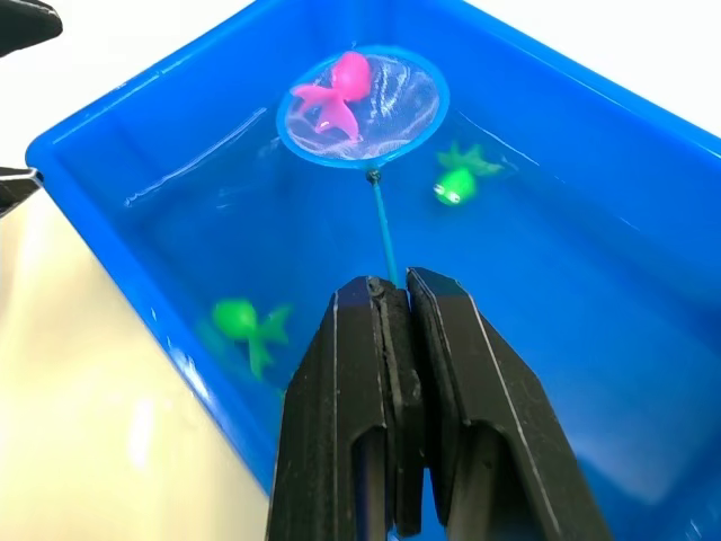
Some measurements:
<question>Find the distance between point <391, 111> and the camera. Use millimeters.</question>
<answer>approx. 185 millimeters</answer>
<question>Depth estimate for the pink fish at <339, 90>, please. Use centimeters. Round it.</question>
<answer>approx. 19 centimeters</answer>
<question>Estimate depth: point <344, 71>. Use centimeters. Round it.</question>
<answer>approx. 19 centimeters</answer>
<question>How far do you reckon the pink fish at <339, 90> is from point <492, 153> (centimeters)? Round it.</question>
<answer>approx. 9 centimeters</answer>
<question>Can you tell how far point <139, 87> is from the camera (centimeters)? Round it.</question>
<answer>approx. 20 centimeters</answer>
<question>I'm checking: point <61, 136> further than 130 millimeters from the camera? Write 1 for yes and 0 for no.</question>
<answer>1</answer>
